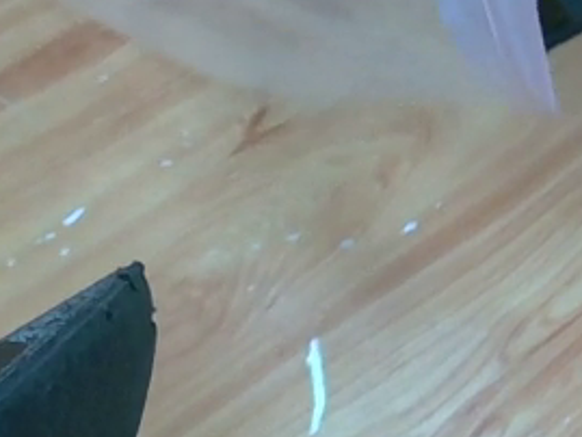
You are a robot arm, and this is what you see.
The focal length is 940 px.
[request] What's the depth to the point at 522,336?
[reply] 364 millimeters.
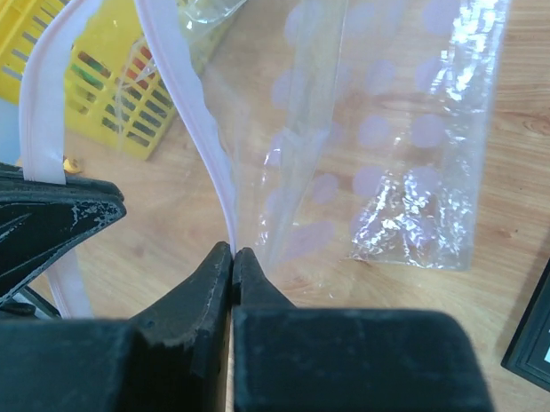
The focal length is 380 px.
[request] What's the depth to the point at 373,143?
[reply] 380 millimeters.
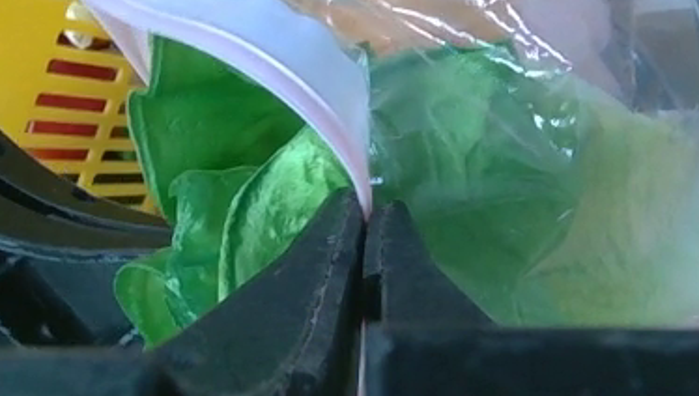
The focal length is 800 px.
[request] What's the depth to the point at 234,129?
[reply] 174 millimeters.
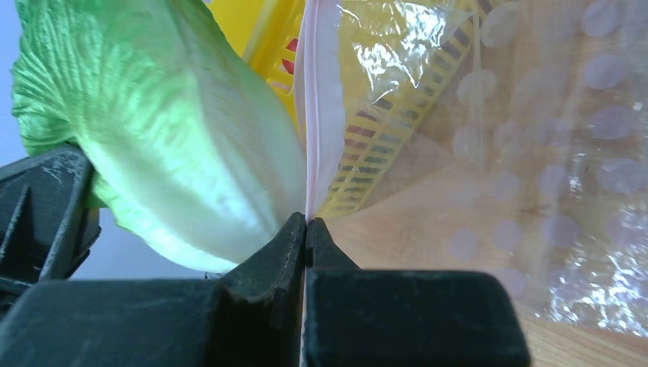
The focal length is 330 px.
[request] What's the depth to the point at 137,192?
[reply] 147 millimeters.
